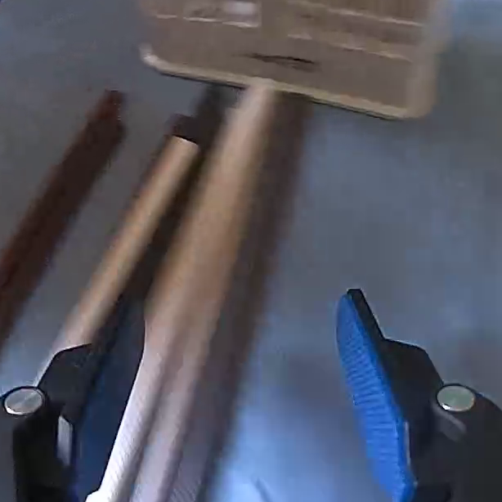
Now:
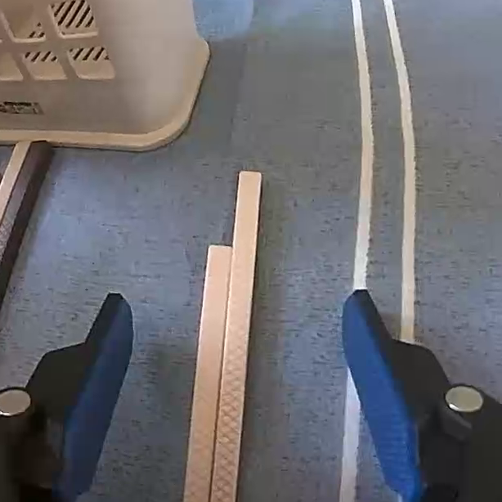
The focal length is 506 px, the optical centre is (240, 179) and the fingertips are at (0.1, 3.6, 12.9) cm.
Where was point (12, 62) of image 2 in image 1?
[314, 26]
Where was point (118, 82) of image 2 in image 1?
[409, 64]
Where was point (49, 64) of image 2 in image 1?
[352, 36]
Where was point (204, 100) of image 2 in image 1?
[441, 89]
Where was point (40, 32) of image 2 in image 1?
[361, 10]
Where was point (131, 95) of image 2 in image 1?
[410, 75]
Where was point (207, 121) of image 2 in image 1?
[445, 107]
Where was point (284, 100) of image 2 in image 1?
out of view
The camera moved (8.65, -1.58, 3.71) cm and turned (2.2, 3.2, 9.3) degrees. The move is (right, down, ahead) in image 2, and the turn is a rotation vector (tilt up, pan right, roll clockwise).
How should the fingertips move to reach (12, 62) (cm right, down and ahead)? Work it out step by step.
In image 1: (314, 26)
Lens distortion: too large to triangulate
Depth ≈ 15.2 cm
Right of the camera ≈ -7.5 cm
Down from the camera ≈ -3.9 cm
Offset = (right, down, depth) - fingertips = (-7.5, -3.9, 15.2) - (0.1, 3.6, 12.9) = (-7.6, -7.5, 2.3) cm
Would closing now pinch that exact spot? no
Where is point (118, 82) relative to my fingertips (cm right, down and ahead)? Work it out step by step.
In image 1: (409, 64)
Lens distortion: large, but it has little effect on this depth
Without the rotation = (409, 64) rotated by (-2.2, -3.2, -9.3) degrees = (358, 63)
Disparity in x = 358 - 118 = 240 px
Pixels from centre = 358 - 240 = 118 px
Depth = (focal length · move right - pixels from centre · move ahead) / disparity = (506 · 8.65 - 118 · 3.71) / 240 = (4376.9 - 437.78) / 240 = 3939.12 / 240 = 16.4 cm
Right of the camera ≈ -4.1 cm
Down from the camera ≈ -3.2 cm
Offset = (right, down, depth) - fingertips = (-4.1, -3.2, 16.4) - (0.1, 3.6, 12.9) = (-4.2, -6.8, 3.5) cm
Would closing now pinch that exact spot? no
